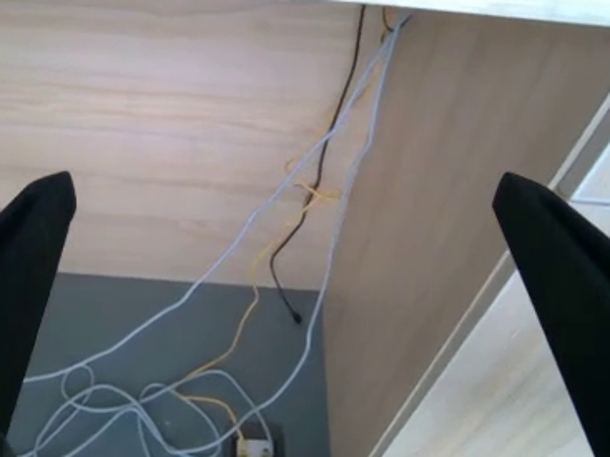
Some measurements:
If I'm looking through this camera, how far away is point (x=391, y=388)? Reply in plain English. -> Looks like 31.0 in.
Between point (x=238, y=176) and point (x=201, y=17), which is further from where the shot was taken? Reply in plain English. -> Point (x=238, y=176), by depth.
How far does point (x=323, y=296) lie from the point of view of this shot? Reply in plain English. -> Maybe 50.7 in.
